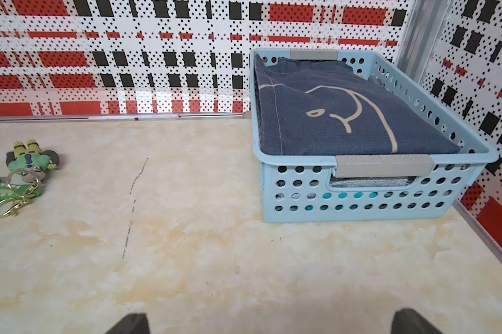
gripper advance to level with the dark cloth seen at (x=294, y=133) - 0.168 metres
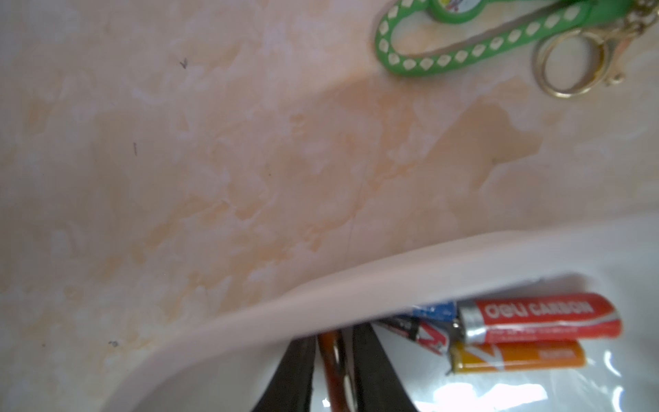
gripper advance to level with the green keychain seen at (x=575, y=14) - 0.044 metres
